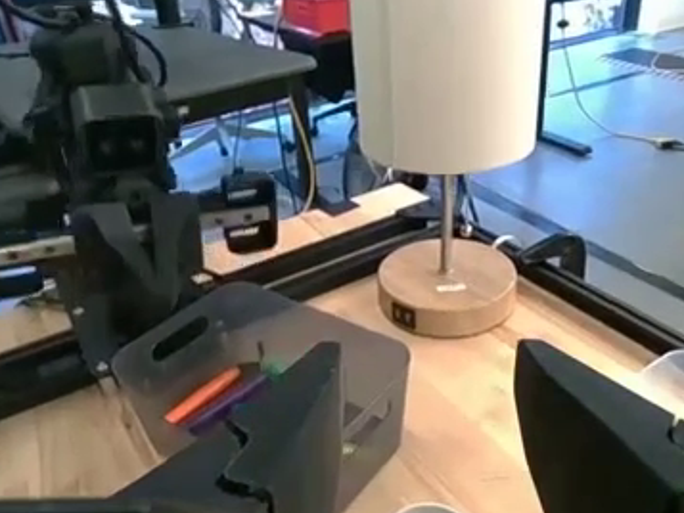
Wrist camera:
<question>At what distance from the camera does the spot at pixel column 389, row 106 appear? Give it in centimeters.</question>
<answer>49.3</answer>
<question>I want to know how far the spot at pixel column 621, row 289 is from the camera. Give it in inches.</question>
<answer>81.5</answer>
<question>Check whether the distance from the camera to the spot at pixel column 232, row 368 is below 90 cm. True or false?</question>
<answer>true</answer>
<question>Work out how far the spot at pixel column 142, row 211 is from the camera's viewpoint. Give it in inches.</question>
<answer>15.1</answer>
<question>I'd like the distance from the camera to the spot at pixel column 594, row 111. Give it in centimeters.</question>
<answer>355.6</answer>
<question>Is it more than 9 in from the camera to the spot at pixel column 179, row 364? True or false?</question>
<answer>true</answer>
